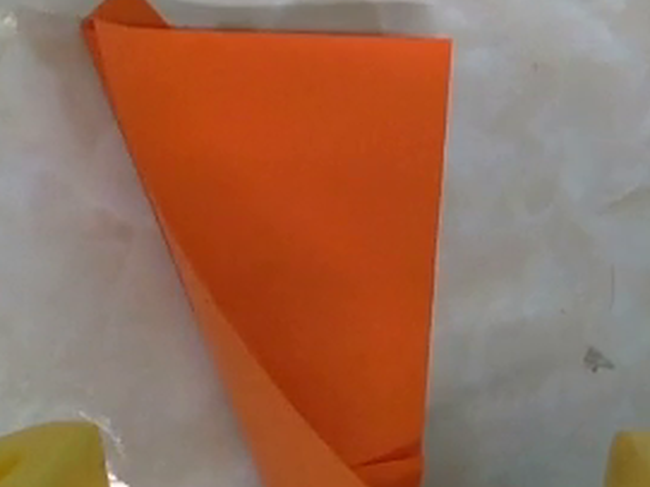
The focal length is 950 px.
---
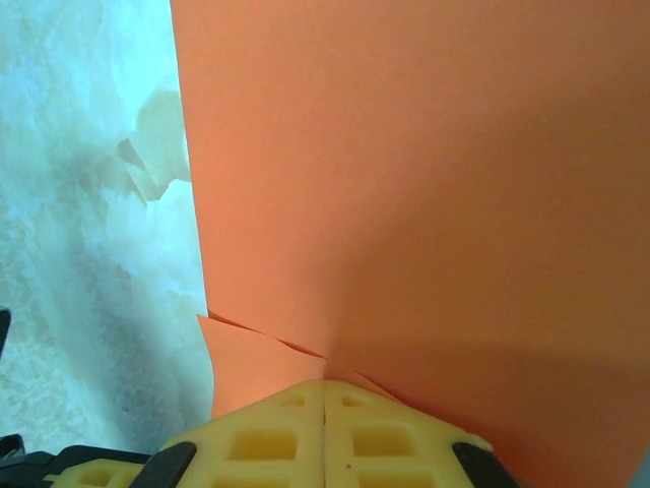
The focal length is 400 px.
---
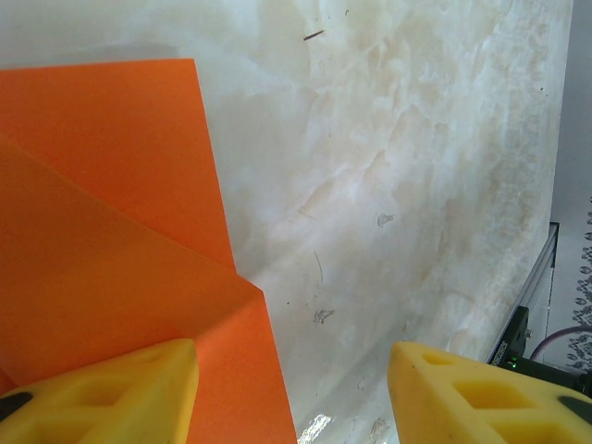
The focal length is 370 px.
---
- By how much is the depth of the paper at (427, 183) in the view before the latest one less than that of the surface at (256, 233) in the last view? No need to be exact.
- 43mm.
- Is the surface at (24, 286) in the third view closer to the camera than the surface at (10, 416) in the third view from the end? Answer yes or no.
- Yes.
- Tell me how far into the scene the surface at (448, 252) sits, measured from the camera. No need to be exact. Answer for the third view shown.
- ~230mm.
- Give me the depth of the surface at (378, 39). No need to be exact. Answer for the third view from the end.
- ~196mm.
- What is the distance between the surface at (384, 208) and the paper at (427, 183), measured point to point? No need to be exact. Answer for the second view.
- ~9mm.
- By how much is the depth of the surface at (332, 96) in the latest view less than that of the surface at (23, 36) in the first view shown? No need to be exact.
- 44mm.
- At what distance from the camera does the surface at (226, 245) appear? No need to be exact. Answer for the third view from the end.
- ~195mm.
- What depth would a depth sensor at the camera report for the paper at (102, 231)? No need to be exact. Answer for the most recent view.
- ~75mm.
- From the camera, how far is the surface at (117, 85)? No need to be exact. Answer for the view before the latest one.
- ~116mm.
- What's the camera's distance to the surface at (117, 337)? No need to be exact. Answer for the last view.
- ~79mm.
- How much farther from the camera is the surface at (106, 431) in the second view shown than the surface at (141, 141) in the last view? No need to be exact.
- 124mm.
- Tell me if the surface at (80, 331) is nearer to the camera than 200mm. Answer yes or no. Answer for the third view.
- Yes.
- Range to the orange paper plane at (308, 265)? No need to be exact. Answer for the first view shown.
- ~203mm.
